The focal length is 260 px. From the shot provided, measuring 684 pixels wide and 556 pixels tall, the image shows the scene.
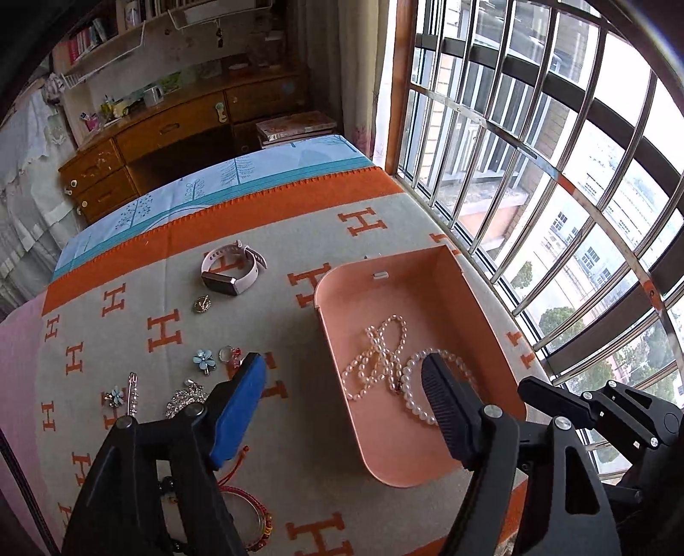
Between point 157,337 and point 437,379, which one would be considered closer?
point 437,379

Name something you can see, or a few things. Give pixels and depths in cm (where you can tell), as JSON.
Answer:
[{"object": "small brooch", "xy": [202, 305], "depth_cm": 24.5}, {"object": "orange-and-grey blanket", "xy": [128, 300], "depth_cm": 25.2}, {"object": "blue flower pins", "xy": [204, 359], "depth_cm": 20.6}, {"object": "pink watch", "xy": [233, 270]}]

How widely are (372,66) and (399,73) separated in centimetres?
25.4

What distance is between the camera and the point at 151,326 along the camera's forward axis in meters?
0.234

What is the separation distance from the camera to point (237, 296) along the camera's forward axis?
0.256m

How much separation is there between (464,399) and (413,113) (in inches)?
37.53

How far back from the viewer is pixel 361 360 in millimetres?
217

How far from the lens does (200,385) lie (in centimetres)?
20.3

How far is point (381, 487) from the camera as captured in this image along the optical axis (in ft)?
0.524

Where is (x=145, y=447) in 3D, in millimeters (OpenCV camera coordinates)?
(-60, 48, 53)

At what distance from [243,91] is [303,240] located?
2.904 feet

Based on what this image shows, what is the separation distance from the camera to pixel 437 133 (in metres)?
0.722

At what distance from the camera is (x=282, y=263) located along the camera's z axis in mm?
280

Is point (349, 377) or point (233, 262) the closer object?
point (349, 377)

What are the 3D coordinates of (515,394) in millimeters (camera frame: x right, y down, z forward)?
(135, 81, 158)

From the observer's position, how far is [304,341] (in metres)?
0.231

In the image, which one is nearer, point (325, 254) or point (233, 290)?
point (233, 290)
